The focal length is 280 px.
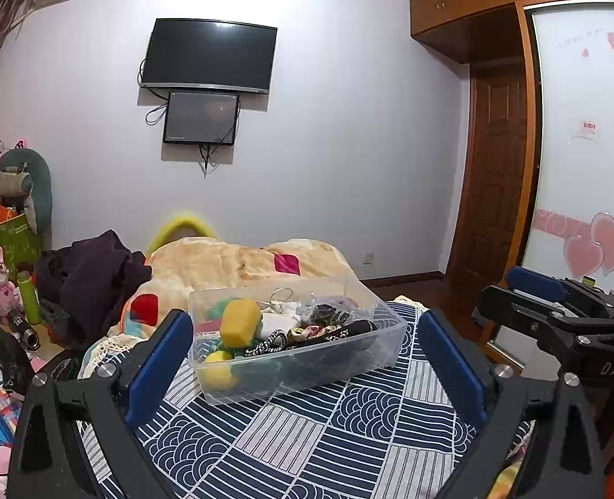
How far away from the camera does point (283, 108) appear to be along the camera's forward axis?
1484 millimetres

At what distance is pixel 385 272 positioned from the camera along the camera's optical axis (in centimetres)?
216.8

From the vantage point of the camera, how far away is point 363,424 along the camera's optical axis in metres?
0.259

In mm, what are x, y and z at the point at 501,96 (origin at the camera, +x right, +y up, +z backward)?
(1569, 1201, -1568)

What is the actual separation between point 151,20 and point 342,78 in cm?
127.8

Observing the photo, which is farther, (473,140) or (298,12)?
(473,140)

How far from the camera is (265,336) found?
13.14 inches

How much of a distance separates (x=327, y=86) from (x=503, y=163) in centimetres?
145.5

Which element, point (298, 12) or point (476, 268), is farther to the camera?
point (476, 268)

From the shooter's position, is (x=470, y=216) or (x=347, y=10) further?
(x=470, y=216)

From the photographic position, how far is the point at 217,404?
27.2cm

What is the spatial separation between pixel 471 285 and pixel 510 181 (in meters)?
0.924

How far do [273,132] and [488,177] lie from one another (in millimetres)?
1697

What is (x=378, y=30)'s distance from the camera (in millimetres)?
1503

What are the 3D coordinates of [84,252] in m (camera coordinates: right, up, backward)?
(-0.639, -0.020, -0.611)

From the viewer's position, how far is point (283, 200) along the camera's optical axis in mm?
1669

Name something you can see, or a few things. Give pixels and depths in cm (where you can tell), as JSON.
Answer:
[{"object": "clear plastic bin", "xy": [306, 362]}, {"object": "cream blanket", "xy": [243, 262], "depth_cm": 83.8}, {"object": "wardrobe", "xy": [586, 144]}, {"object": "TV", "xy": [211, 54], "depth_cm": 116.3}]

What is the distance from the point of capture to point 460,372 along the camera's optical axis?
7.8cm
